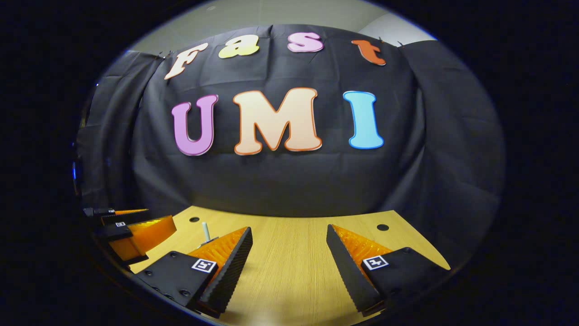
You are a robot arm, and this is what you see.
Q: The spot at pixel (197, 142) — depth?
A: around 52.4 centimeters
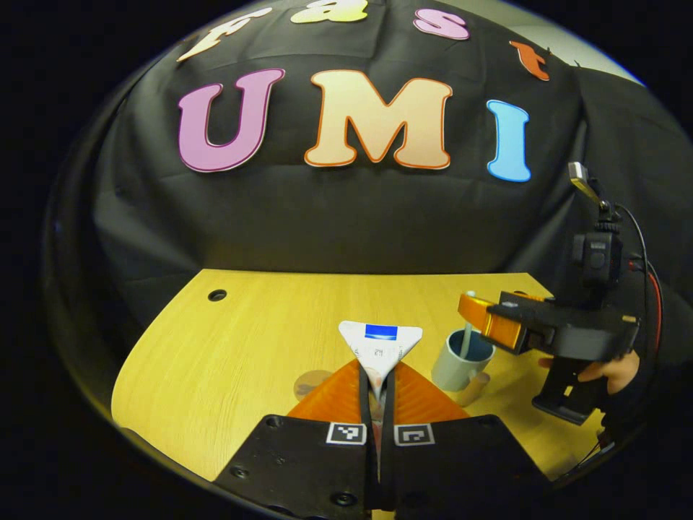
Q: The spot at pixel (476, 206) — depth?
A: around 55.0 centimeters
